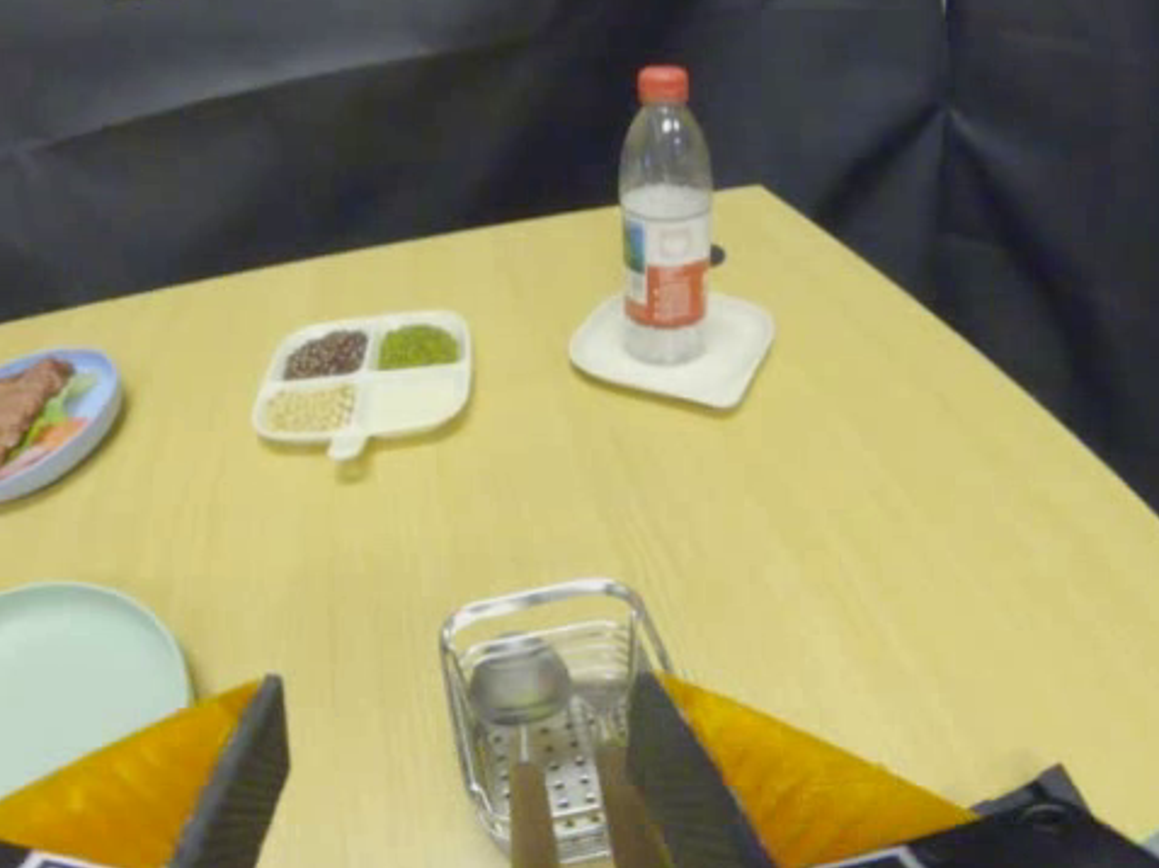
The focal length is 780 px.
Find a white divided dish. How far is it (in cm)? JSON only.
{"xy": [364, 386], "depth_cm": 56.7}
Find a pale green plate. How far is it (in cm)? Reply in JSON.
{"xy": [30, 689], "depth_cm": 33.9}
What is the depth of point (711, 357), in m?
0.537
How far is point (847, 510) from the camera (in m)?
0.399
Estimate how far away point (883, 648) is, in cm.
31.3
